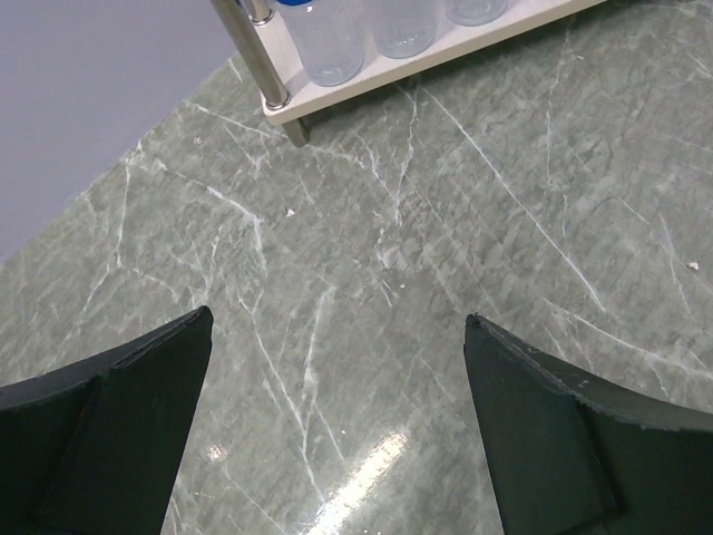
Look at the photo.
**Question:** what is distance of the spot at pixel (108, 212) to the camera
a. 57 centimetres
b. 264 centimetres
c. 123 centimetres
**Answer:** a

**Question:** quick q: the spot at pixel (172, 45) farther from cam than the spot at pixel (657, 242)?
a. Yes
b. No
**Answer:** a

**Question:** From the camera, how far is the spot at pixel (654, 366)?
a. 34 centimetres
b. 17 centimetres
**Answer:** a

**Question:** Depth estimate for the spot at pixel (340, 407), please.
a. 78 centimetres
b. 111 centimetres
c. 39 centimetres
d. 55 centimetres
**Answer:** c

